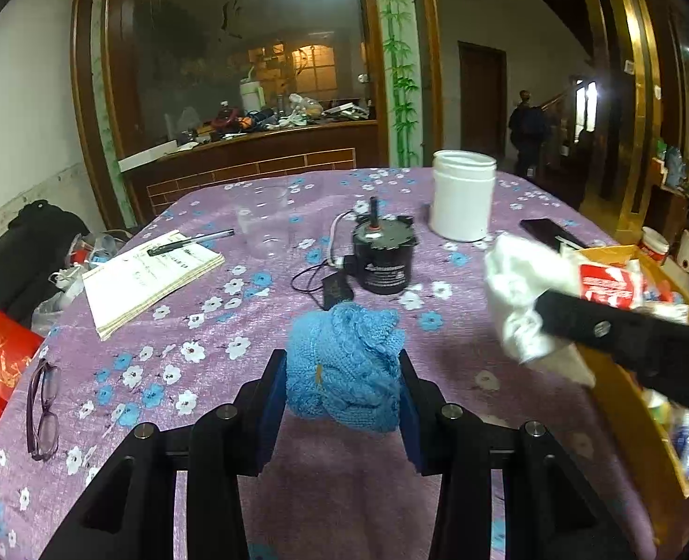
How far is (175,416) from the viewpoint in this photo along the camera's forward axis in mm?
169

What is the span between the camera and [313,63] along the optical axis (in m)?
1.023

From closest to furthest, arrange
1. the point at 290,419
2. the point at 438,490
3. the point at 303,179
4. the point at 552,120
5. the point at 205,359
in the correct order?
the point at 438,490 → the point at 290,419 → the point at 205,359 → the point at 303,179 → the point at 552,120

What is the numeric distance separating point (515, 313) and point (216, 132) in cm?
131.7

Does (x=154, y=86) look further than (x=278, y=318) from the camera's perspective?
Yes

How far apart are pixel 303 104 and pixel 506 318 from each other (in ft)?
4.046

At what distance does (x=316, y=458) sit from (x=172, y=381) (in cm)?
13.2

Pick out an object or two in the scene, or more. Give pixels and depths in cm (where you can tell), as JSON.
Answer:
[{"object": "pen", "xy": [191, 241], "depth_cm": 39.5}, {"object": "purple flowered tabletop", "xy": [203, 350], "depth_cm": 22.3}, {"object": "yellow box", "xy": [610, 396]}, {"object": "white cloth", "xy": [521, 280], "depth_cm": 12.3}]

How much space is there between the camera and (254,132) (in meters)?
1.053

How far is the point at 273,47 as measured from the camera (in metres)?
0.963

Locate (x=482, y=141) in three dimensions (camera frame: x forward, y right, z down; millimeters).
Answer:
(4140, 2385, -2381)

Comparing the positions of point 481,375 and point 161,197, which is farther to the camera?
point 161,197

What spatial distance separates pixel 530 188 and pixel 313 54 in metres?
1.073

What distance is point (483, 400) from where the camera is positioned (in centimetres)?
17.3

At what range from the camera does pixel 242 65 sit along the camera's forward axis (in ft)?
3.299

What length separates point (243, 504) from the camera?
0.122 m

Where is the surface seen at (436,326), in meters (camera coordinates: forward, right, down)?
(0.236, 0.078, 0.039)

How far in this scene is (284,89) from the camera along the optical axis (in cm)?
108.5
